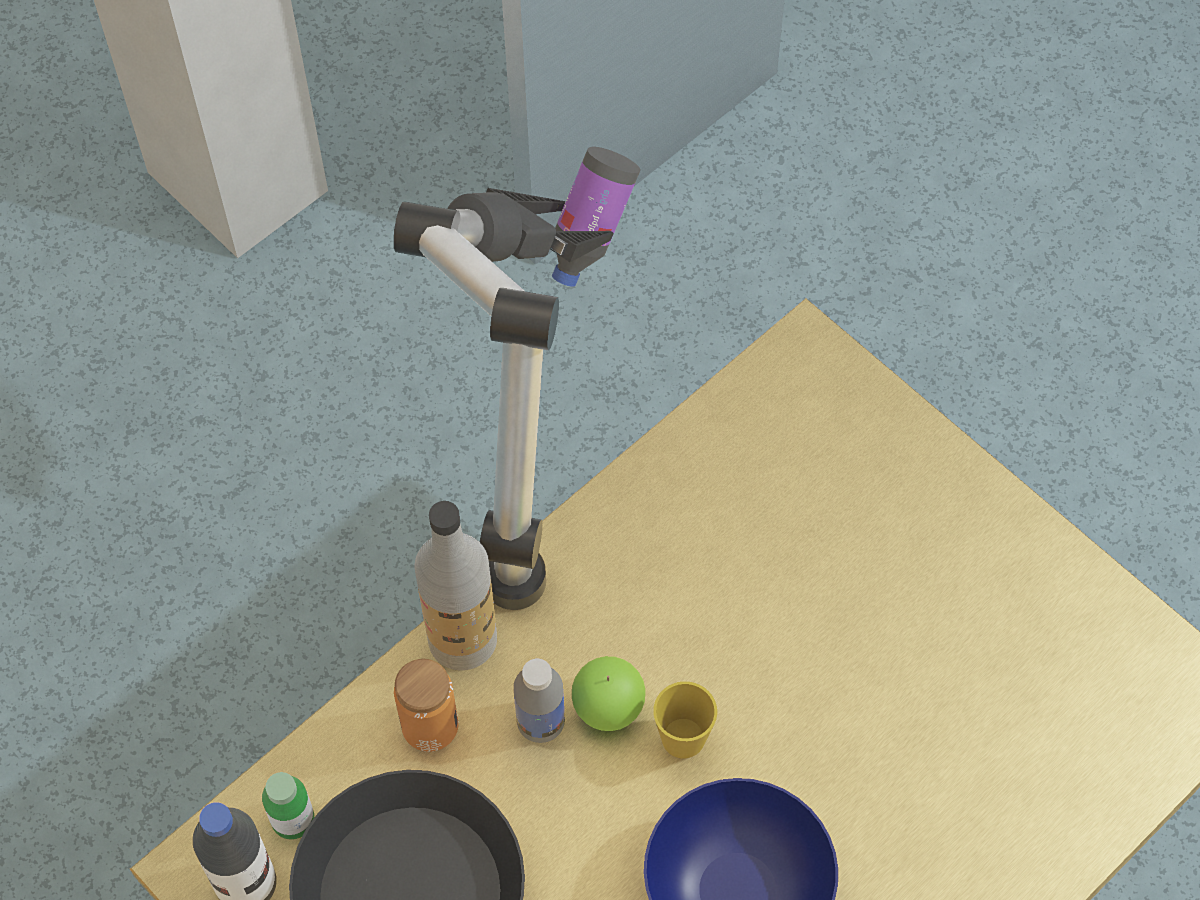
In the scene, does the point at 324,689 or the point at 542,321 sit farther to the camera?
the point at 324,689

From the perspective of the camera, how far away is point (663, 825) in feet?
7.507

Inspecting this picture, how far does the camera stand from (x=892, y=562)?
8.180 ft

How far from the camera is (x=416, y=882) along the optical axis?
231.7cm

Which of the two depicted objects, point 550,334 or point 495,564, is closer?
point 550,334

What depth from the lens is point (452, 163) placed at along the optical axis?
11.456 feet

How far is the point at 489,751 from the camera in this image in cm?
239.0

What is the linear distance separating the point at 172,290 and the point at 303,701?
70.9 centimetres

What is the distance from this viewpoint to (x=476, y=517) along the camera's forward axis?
3.197 m

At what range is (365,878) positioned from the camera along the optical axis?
7.611ft

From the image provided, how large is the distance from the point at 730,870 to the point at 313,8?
1853 millimetres

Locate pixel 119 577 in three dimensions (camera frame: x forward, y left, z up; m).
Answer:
(3.155, 0.677, -0.180)

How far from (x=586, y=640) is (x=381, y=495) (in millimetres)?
833

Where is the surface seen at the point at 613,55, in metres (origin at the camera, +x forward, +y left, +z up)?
(3.134, -0.019, 0.552)

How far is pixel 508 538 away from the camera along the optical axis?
2.361 metres

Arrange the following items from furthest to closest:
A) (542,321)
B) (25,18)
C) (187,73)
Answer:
(25,18) > (187,73) > (542,321)

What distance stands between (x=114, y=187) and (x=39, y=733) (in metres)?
0.902
